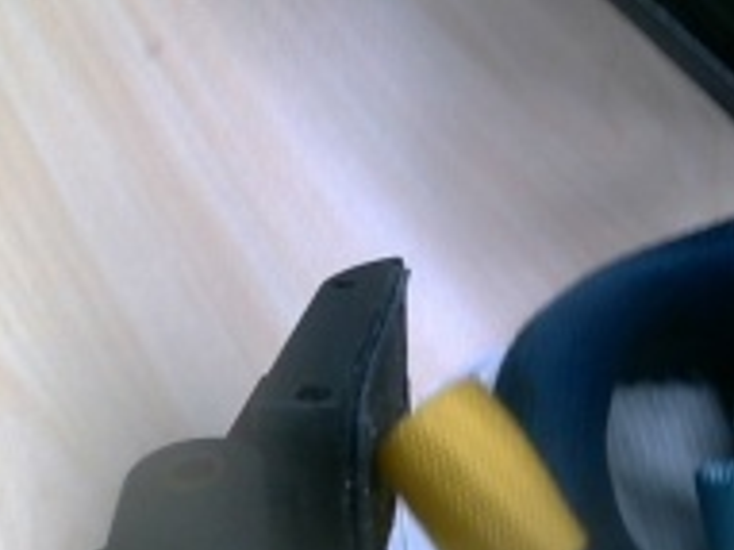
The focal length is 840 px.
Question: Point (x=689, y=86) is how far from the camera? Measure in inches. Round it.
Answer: It's roughly 8 in from the lens.

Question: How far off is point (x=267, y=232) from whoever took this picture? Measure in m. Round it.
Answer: Roughly 0.22 m.

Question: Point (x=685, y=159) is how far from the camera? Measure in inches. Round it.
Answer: Its depth is about 8 in.

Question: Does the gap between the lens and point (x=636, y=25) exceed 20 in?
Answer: No

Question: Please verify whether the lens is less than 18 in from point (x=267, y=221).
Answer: Yes

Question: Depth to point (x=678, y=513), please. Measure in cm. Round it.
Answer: That's 16 cm.

